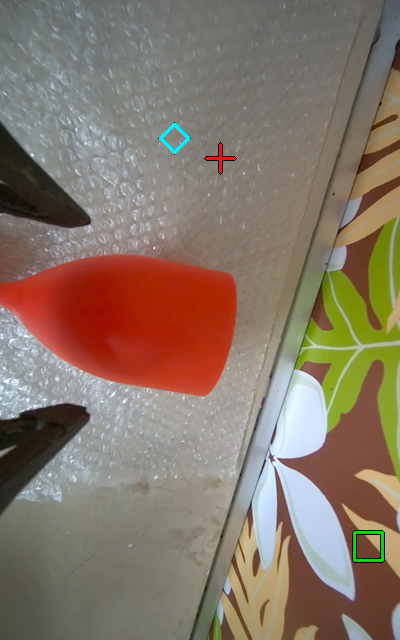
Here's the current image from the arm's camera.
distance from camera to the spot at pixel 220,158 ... 6.5 inches
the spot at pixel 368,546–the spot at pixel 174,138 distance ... 12.4 inches
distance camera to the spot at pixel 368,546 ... 6.3 inches
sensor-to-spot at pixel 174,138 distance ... 6.2 inches
